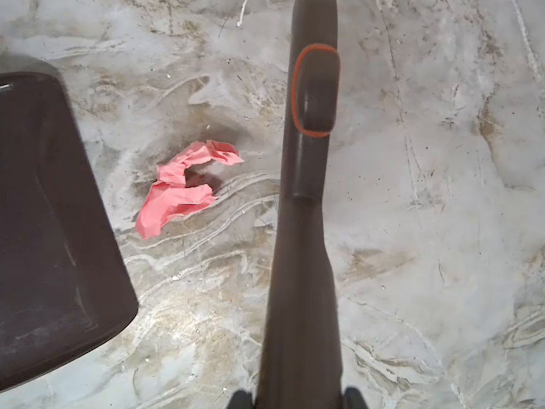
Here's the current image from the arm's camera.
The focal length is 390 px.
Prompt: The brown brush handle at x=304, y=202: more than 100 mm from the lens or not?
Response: yes

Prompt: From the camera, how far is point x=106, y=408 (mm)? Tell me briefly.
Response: 297 mm, roughly.

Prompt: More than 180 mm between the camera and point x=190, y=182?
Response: yes

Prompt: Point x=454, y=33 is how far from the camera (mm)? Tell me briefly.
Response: Approximately 299 mm.

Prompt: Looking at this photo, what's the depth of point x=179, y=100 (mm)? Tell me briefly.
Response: 272 mm from the camera.

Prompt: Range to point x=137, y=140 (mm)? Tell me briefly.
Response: Maybe 271 mm.

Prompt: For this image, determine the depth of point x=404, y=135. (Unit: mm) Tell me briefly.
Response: Looks like 305 mm.

